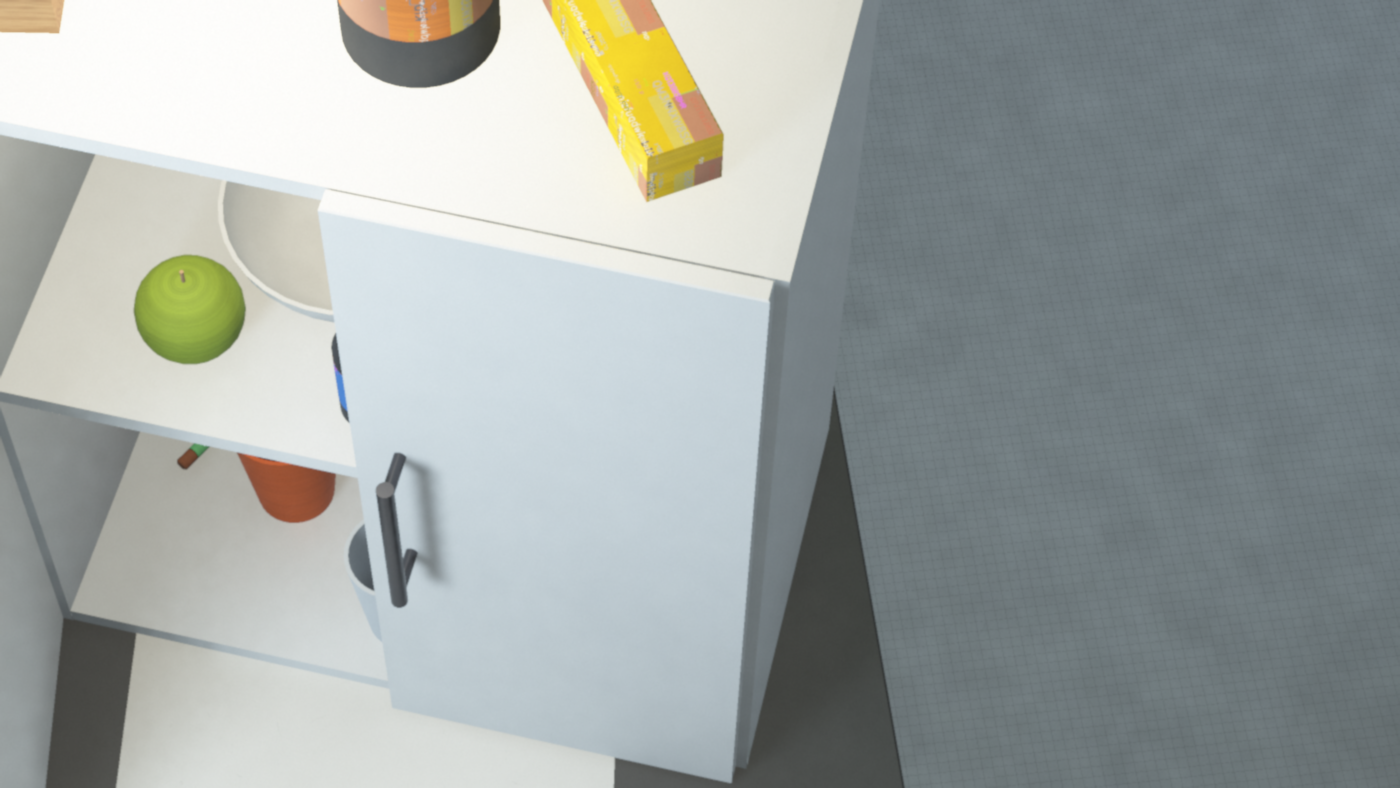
| the point at (306, 215) z-depth | 189 cm |
| depth at the point at (78, 263) | 187 cm |
| measured distance the point at (1285, 197) to the point at (78, 263) | 193 cm |
| the point at (153, 741) camera depth | 203 cm |
| closer: the point at (1285, 197) or the point at (707, 80) | The point at (707, 80) |
| real distance the point at (153, 741) to the point at (306, 215) | 40 cm |
| distance from camera to the point at (301, 492) | 206 cm |
